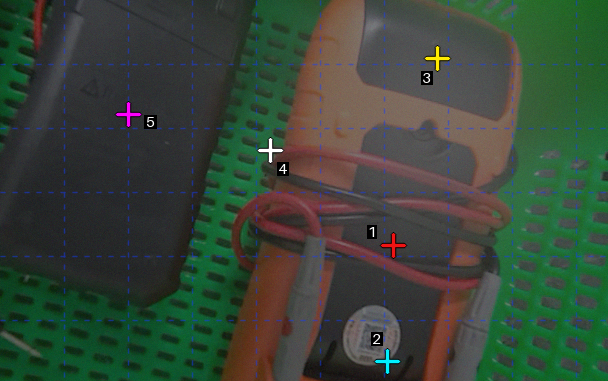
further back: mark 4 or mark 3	mark 4
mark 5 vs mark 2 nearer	mark 5
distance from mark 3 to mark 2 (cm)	9.5
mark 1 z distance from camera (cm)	18.5
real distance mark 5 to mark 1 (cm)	9.5
